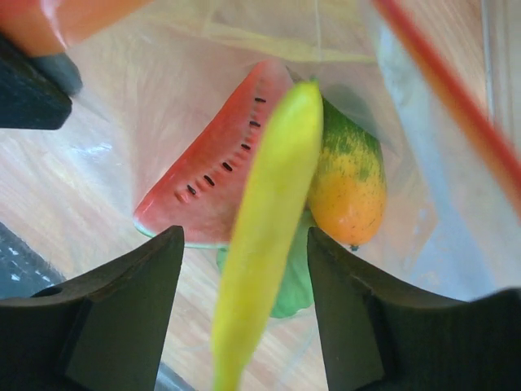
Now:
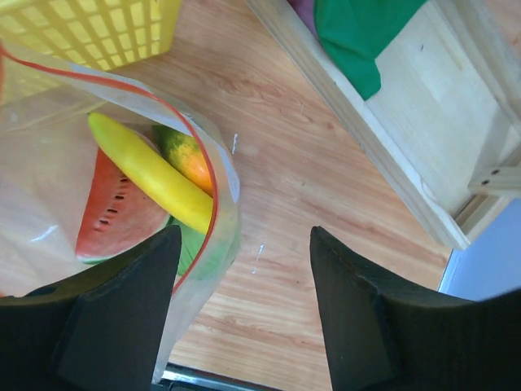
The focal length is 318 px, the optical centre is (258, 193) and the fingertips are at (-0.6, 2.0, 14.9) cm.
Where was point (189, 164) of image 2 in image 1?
[336, 186]
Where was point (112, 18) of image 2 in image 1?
out of view
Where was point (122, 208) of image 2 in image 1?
[222, 183]
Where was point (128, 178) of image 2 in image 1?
[251, 148]
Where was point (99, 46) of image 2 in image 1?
out of view
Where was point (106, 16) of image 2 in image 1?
out of view
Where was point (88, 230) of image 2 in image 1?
[167, 189]
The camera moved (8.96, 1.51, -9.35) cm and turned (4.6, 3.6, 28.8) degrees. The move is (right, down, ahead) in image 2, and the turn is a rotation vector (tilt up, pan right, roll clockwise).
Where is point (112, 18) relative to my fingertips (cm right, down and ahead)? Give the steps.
Match in image 1: out of view, so can't triangulate
Estimated depth ≈ 25.3 cm
Right of the camera ≈ -11.7 cm
Down from the camera ≈ -14.1 cm
Offset = (right, down, depth) - fingertips = (-11.7, -14.1, 25.3) - (-0.6, 2.0, 14.9) = (-11.1, -16.1, 10.4) cm
Between the fingers? no
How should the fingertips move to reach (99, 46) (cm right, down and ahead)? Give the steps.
Match in image 1: out of view, so can't triangulate
Estimated depth ≈ 29.8 cm
Right of the camera ≈ -15.1 cm
Down from the camera ≈ -14.0 cm
Offset = (right, down, depth) - fingertips = (-15.1, -14.0, 29.8) - (-0.6, 2.0, 14.9) = (-14.5, -16.0, 14.9) cm
Between the fingers? no
